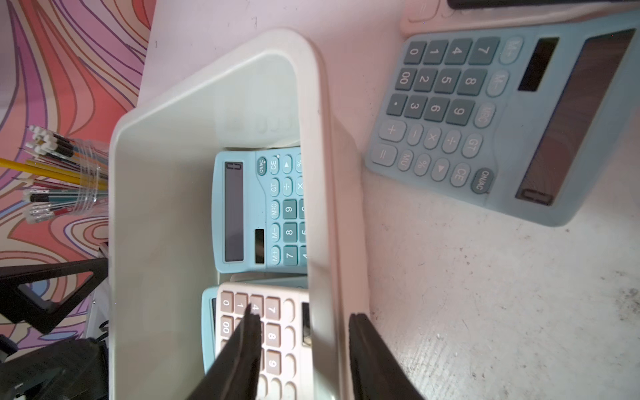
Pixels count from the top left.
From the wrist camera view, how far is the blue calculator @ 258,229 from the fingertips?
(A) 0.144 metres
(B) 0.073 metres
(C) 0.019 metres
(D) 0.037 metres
(A) 0.144 metres
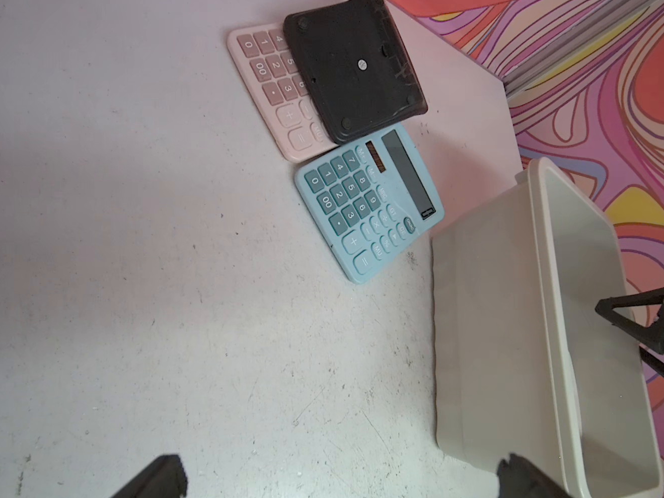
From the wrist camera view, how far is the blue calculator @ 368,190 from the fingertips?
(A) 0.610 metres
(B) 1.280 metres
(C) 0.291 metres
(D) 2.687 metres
(C) 0.291 metres
